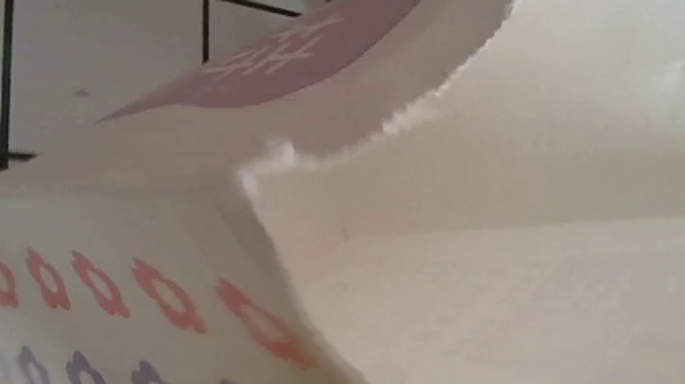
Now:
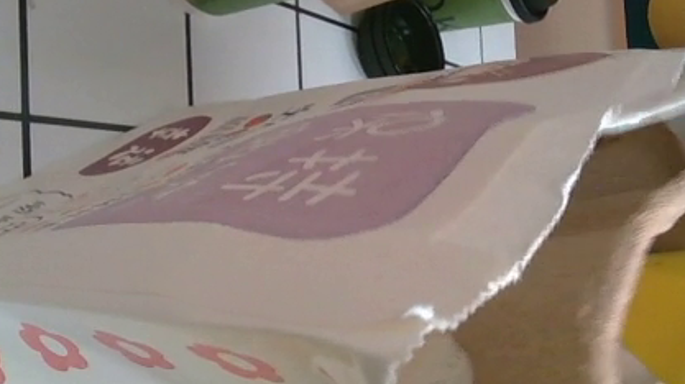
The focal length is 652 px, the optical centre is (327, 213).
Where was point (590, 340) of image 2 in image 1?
moved
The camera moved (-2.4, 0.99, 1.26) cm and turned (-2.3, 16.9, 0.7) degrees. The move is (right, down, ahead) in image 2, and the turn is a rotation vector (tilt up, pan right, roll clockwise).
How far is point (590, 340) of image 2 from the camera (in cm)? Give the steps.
In image 1: it moved, so can't triangulate
Depth ≈ 10.5 cm
